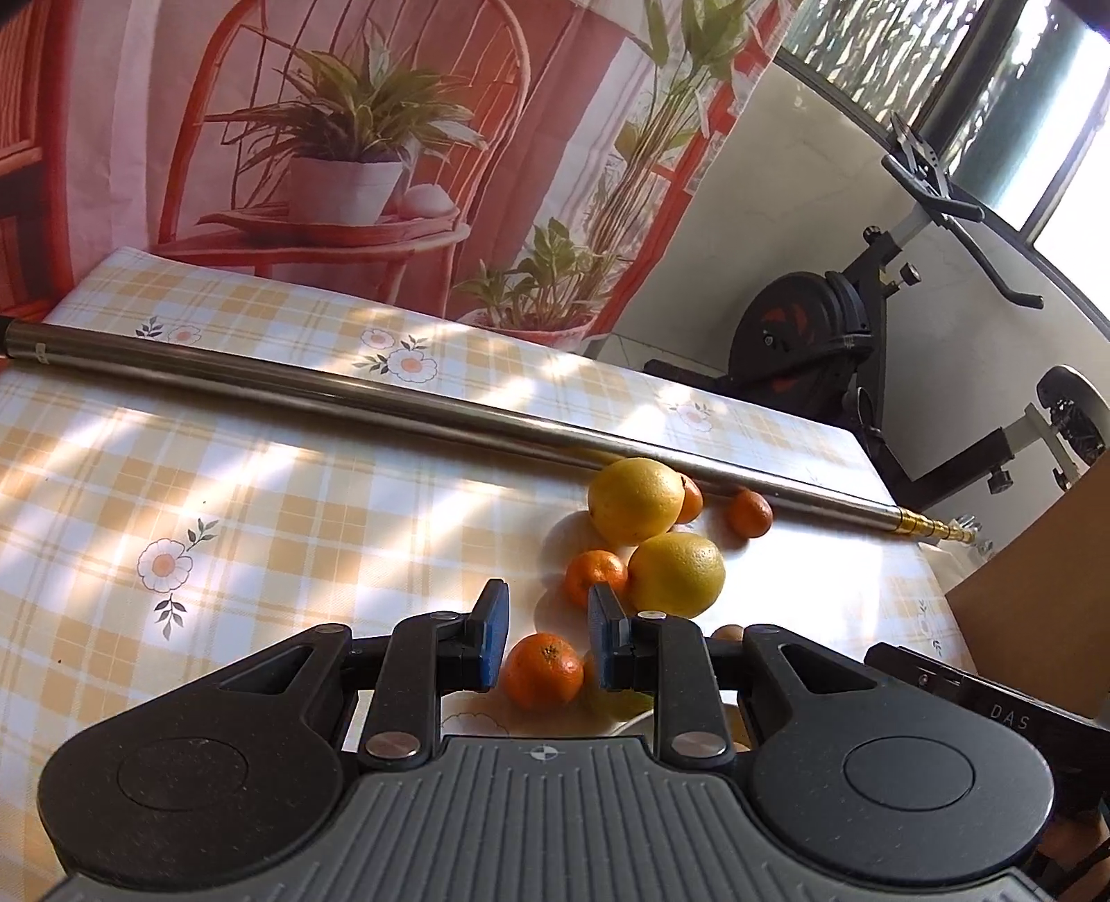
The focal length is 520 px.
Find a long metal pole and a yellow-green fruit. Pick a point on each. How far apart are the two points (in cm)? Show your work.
Long metal pole: pixel (429, 415), depth ≈ 31.7 cm
Yellow-green fruit: pixel (637, 496), depth ≈ 30.3 cm
Gap in the image plane ≈ 13.6 cm
Depth gap = 31.7 − 30.3 = 1.4 cm
Distance = √(gap in the image plane² + depth gap²) = √(13.6² + 1.4²) = 13.7 cm
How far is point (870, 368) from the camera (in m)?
1.013
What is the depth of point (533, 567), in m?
0.299
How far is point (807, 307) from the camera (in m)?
1.184
